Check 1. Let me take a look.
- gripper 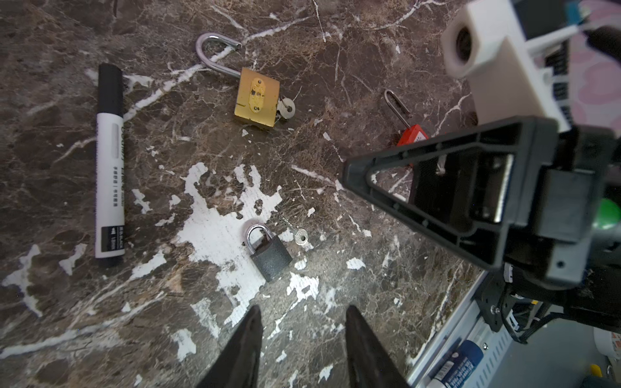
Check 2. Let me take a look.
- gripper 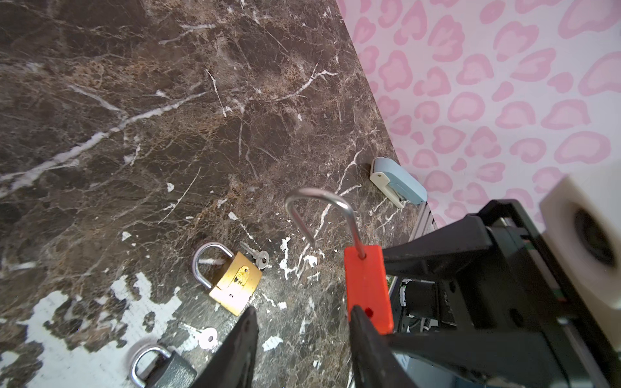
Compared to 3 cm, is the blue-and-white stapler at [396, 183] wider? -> yes
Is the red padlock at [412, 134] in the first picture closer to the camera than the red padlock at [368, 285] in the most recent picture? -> no
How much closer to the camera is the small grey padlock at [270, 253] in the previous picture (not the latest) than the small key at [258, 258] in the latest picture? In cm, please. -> 5.2 cm
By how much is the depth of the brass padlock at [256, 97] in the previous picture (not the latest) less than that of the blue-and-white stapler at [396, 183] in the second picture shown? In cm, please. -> 24.7 cm
